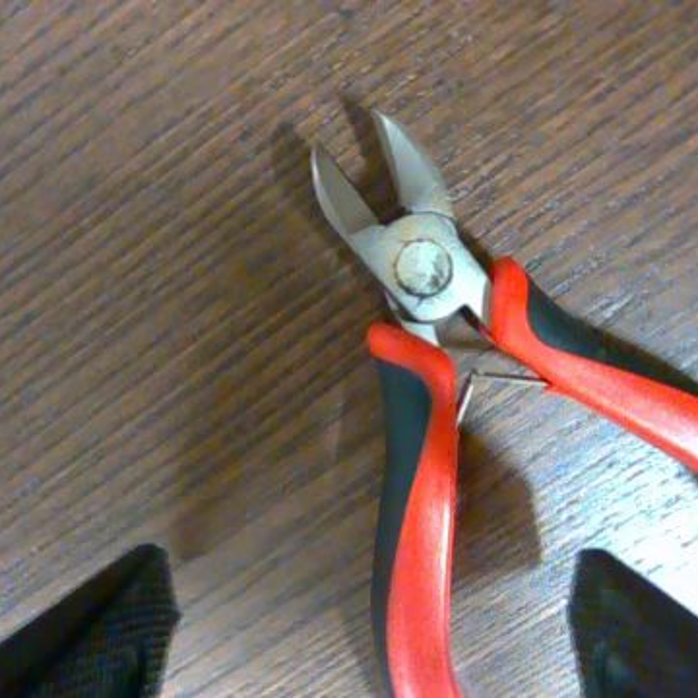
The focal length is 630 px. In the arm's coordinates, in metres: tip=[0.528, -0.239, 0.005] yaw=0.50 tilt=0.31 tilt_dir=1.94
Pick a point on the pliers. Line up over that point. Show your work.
Pliers: at (433, 278)
Where the gripper would land: (363, 577)
Gap right in the picture ≈ 0.009 m
Gap up in the picture ≈ 0.045 m
Picture right, in the arm's axes = (cos(yaw), sin(yaw)) = (cos(0.50), sin(0.50)) = (0.878, 0.479)
Picture up, in the arm's axes = (-sin(yaw), cos(yaw)) = (-0.479, 0.878)
Move = gap right × picture right + gap up × picture up = 0.009 × (0.878, 0.479) + 0.045 × (-0.479, 0.878) = (-0.014, 0.044) m
Target = tip + move = (0.528, -0.239) + (-0.014, 0.044) = (0.514, -0.195) m
Length of the move = √((-0.014)² + 0.044²) = 0.046 m
Lined up before the move (within 0.02 m)? 0.046 ≥ 0.02, so no
